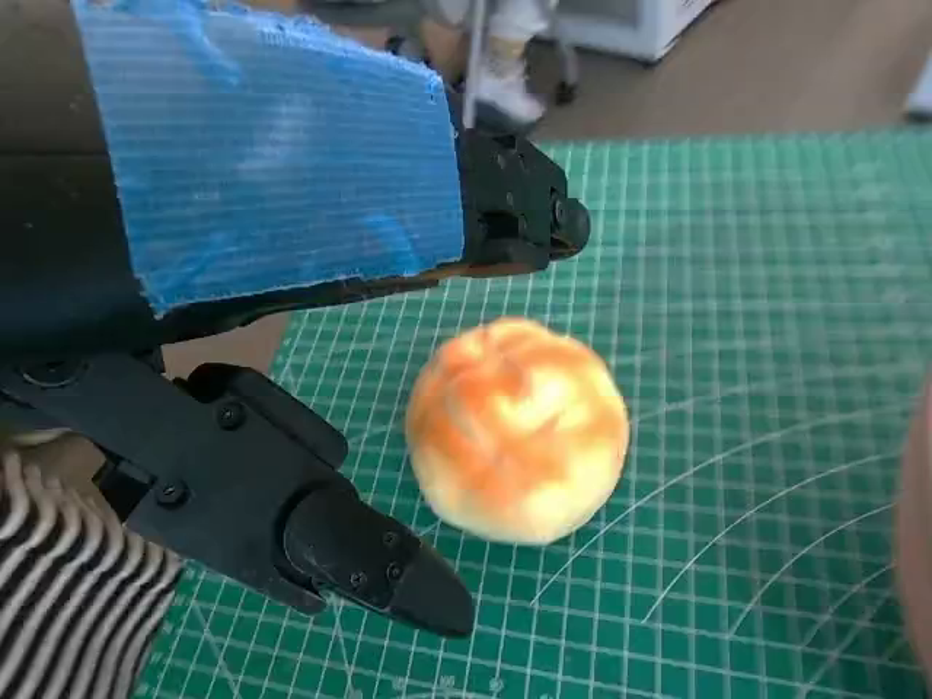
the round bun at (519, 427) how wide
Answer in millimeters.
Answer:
73 mm.
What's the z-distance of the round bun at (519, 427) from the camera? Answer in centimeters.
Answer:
17.3 cm.
